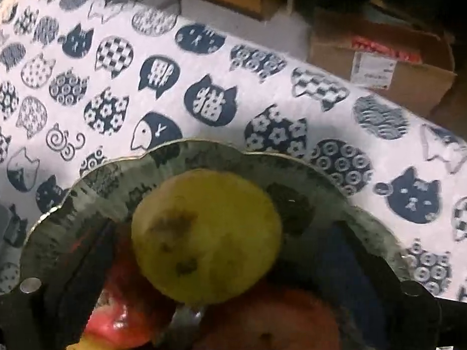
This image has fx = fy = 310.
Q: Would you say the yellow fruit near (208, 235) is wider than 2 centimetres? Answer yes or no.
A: yes
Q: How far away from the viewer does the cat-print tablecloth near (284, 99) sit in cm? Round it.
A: 20 centimetres
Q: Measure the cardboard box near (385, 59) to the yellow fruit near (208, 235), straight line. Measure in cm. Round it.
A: 47 centimetres
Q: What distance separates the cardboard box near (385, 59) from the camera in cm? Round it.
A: 45 centimetres
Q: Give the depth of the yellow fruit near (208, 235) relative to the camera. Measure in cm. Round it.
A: 11 centimetres
